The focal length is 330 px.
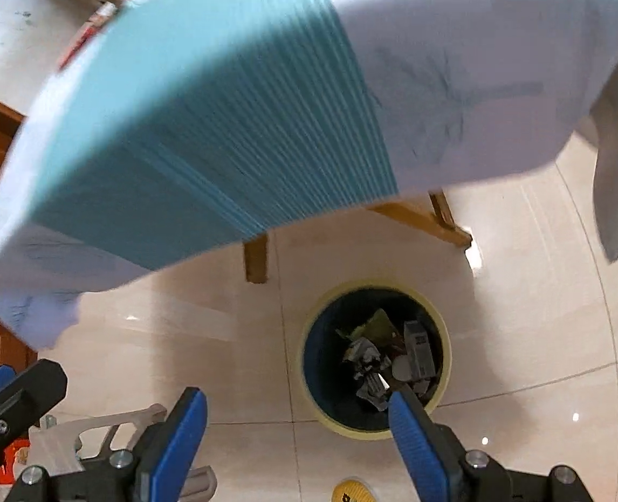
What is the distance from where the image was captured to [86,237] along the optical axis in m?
0.200

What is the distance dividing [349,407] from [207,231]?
450 millimetres

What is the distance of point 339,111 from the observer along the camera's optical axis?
0.469ft

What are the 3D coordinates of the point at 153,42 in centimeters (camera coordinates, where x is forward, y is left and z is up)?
(16.2, 9.4, 13.7)

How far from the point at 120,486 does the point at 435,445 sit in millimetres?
82

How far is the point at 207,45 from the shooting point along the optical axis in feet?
0.408

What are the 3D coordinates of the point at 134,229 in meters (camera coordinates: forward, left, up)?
(0.206, 0.120, 0.018)

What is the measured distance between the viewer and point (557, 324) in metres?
0.540

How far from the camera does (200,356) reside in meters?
0.850

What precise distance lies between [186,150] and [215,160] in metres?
0.017

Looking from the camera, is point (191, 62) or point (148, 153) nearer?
point (191, 62)

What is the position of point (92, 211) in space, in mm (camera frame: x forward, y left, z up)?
(178, 137, 31)

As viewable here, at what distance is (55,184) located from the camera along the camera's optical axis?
0.511 ft

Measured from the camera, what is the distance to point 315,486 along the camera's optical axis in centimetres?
61.5

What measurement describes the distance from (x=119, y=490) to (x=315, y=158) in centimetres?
16.5

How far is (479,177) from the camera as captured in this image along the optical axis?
0.195m

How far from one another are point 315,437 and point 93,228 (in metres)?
0.660

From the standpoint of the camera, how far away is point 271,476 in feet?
2.171

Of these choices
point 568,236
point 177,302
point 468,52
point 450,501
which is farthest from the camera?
point 177,302

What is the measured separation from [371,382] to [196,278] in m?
0.601

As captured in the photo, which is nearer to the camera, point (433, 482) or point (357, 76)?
point (433, 482)

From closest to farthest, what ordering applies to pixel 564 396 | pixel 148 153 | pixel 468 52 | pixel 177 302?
pixel 468 52, pixel 148 153, pixel 564 396, pixel 177 302

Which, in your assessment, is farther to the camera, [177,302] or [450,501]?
[177,302]
